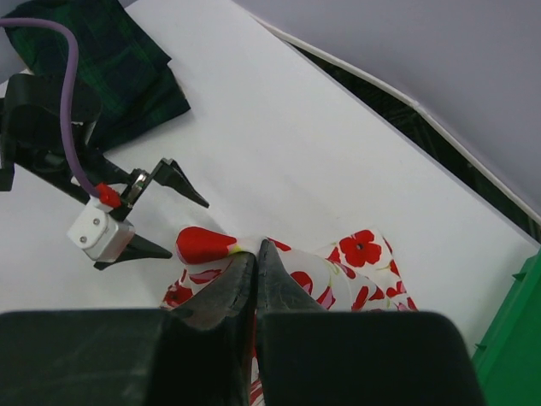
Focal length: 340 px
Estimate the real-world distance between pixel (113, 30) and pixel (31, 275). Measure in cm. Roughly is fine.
43cm or so.
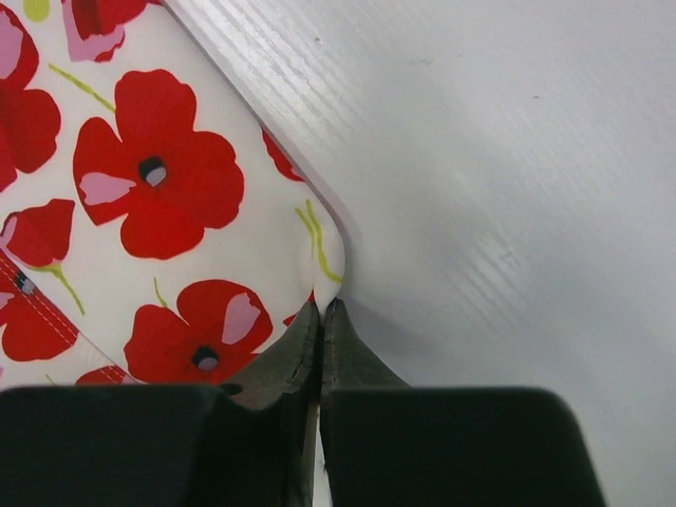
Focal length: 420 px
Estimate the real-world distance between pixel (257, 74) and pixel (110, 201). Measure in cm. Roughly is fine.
7cm or so.
